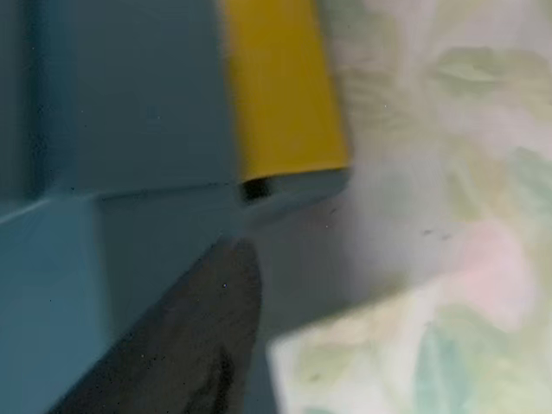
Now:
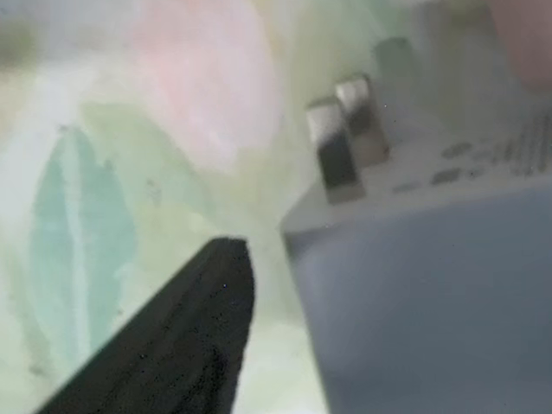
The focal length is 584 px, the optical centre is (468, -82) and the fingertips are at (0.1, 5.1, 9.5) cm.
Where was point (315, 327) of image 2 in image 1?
out of view
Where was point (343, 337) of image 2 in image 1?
out of view
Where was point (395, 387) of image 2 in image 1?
out of view
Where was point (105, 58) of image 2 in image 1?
[444, 278]
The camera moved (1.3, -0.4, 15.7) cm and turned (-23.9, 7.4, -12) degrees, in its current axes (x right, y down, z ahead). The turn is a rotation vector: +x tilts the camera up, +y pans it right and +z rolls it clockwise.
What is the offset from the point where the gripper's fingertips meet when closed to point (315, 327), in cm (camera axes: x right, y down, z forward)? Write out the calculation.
Same point in image 1: out of view, so can't triangulate
Estimated depth ~ 8.6 cm
Right of the camera ~ -2.3 cm
Down from the camera ~ 5.6 cm
From the fingertips = (right, down, depth) - fingertips = (-2.3, 5.6, 8.6) - (0.1, 5.1, 9.5) = (-2.4, 0.5, -0.9) cm
Between the fingers? maybe
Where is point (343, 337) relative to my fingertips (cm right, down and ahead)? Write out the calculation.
Same point in image 1: out of view, so can't triangulate
Estimated depth ~ 8.6 cm
Right of the camera ~ -1.9 cm
Down from the camera ~ 5.8 cm
From the fingertips = (right, down, depth) - fingertips = (-1.9, 5.8, 8.6) - (0.1, 5.1, 9.5) = (-2.0, 0.7, -0.9) cm
Between the fingers? yes
